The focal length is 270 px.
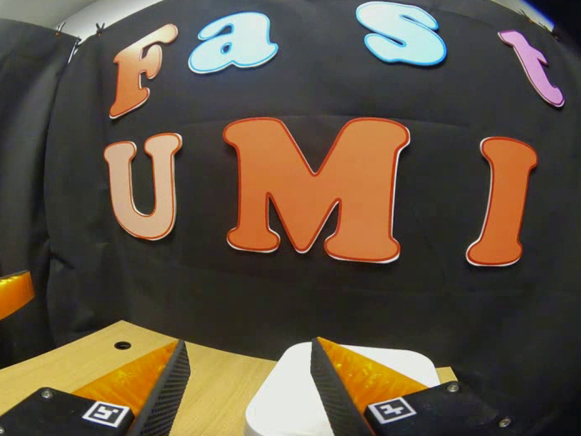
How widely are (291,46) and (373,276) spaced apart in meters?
0.55

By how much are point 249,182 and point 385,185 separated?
252 millimetres

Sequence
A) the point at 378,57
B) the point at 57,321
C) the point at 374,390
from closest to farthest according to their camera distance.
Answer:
the point at 374,390 → the point at 378,57 → the point at 57,321

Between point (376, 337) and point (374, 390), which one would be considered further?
point (376, 337)

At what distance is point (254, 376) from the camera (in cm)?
52.2

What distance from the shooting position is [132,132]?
556 mm

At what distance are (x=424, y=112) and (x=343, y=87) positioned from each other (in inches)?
6.30

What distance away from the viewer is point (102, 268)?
0.63 meters

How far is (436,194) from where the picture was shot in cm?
43.9

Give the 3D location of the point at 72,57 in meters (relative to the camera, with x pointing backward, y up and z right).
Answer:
(-0.509, 0.652, -0.690)

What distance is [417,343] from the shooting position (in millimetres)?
507

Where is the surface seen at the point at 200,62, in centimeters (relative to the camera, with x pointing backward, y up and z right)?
(-49.2, 41.2, -18.6)

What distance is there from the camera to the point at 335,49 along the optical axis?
428 millimetres

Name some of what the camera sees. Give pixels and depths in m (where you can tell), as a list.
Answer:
- wall (292, 298): 0.539 m
- lid (288, 402)

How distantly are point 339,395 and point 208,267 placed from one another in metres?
0.53

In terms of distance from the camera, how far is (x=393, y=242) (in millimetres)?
468

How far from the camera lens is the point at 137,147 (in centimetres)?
55.8
